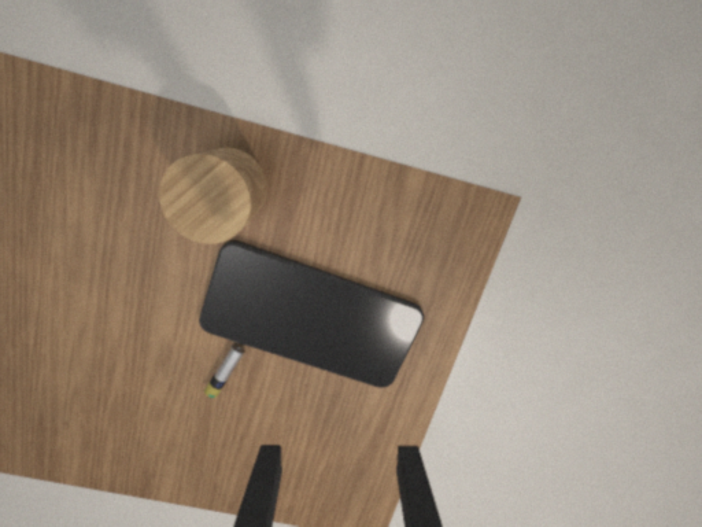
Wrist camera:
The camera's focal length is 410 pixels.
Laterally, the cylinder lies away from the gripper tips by 65 mm left.
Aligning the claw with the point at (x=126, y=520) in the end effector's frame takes 183 mm left and 203 mm down.
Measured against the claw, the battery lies left.
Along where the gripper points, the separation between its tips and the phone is 141 mm.
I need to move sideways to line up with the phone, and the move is 22 mm left.
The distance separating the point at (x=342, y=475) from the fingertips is 220 mm.
